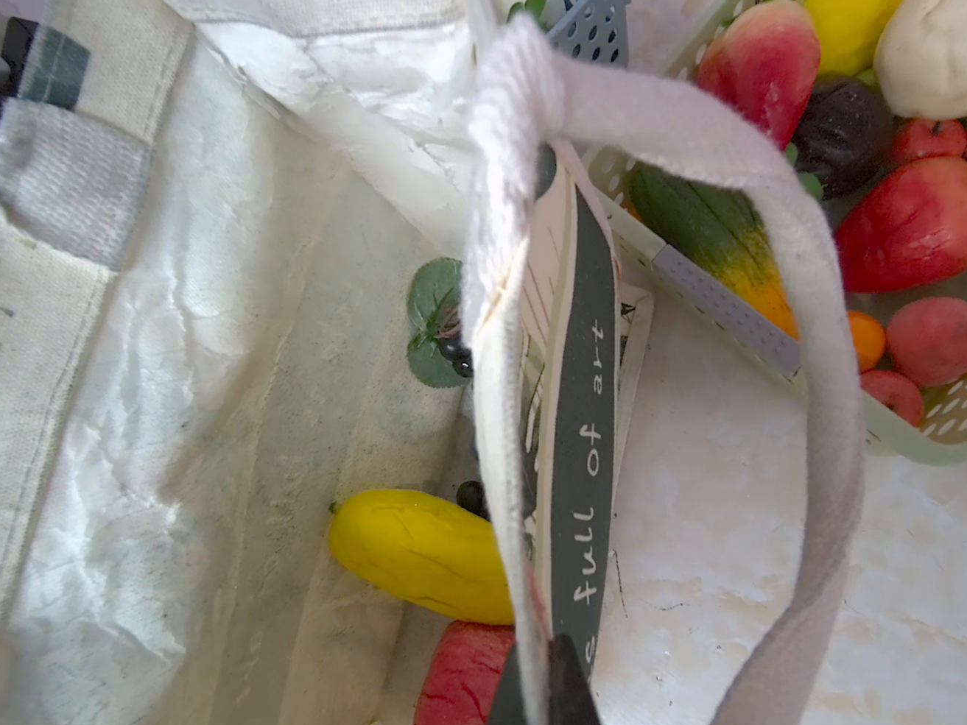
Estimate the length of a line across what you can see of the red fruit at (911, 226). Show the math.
Physical size ~ 5.5 cm
Edge pixels: (890, 174), (933, 281)
Size in pixels = sqrt((933 - 890)**2 + (281 - 174)**2) = 115 px
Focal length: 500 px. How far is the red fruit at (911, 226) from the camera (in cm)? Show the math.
Distance = focal length * physical size / size in pixels = 500 * 5.5 / 115 = 23.9 cm
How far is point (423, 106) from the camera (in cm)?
15.2
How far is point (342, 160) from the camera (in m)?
0.211
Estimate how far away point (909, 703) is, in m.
0.241
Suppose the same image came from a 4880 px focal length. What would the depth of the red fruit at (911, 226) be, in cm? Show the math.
Distance = focal length * physical size / size in pixels = 4880 * 5.5 / 115 = 233.4 cm
